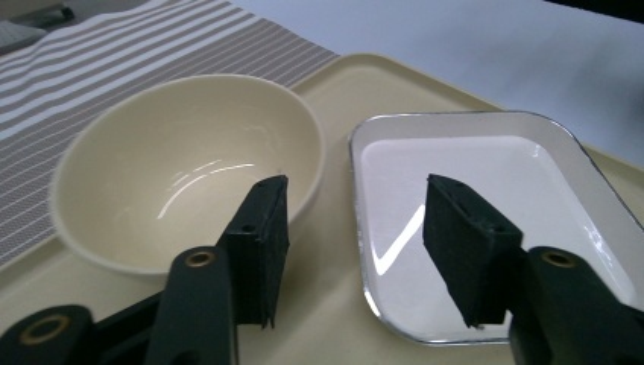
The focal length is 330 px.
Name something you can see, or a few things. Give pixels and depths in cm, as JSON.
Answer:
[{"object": "cream bowl", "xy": [183, 171], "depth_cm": 21.0}]

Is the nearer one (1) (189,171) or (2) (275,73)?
(1) (189,171)

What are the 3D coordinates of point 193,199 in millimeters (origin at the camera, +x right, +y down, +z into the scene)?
(-83, 11, 213)

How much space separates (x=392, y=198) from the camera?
21.4 centimetres

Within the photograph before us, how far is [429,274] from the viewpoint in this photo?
0.18m

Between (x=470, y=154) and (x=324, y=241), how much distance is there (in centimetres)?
12.6

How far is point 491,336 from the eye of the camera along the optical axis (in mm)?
160

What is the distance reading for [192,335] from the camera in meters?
0.05

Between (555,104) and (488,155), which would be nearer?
(488,155)

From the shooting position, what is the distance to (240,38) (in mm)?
350

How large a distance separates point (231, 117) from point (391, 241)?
12.1cm

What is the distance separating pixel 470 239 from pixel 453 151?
0.18 metres

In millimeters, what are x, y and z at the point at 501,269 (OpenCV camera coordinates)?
(39, 19, 71)

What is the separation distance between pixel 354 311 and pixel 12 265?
0.18m

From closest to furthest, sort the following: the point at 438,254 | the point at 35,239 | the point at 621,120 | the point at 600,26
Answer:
the point at 438,254 → the point at 35,239 → the point at 621,120 → the point at 600,26

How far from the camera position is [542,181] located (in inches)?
8.68

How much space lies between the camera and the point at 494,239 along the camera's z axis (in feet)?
0.23

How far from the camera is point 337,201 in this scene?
0.21 meters
